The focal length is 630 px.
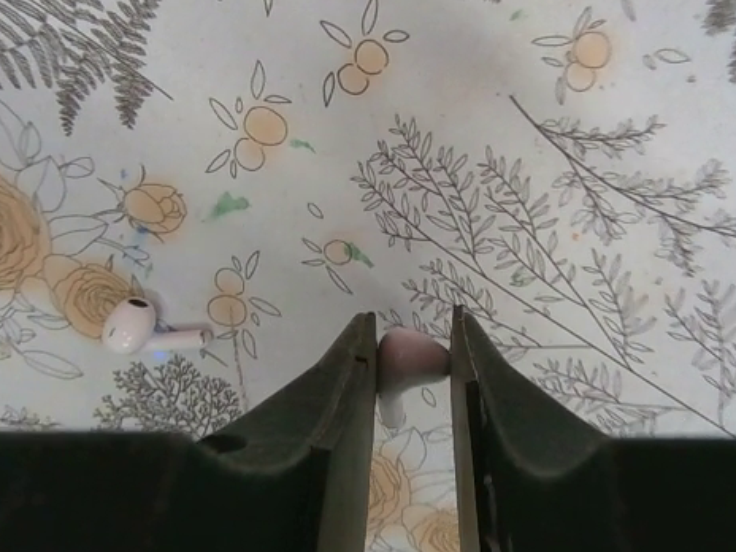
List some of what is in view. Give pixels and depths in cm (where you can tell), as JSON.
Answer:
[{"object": "flowered tablecloth", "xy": [627, 99], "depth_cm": 16.7}, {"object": "tiny white glossy earbud", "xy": [408, 356]}]

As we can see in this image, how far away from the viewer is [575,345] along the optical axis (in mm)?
195

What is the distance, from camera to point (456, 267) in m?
0.19

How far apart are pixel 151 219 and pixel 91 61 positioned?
49mm

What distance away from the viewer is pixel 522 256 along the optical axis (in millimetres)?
187

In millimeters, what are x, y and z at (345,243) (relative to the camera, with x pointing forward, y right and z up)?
(193, -7, 10)

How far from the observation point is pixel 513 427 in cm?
8.1

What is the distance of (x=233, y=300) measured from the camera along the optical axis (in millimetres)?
204

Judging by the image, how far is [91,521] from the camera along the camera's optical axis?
33 mm

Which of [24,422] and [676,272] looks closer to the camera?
[676,272]

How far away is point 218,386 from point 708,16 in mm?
187

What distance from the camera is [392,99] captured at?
0.575 feet

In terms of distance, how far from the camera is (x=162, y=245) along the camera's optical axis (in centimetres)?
20.1

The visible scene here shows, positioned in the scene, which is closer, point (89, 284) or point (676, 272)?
point (676, 272)

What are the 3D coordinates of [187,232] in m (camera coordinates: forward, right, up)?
(0.198, -0.055, 0.014)

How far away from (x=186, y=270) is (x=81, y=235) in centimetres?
3.4

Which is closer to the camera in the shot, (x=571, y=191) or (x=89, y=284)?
(x=571, y=191)

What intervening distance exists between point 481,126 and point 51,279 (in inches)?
5.74
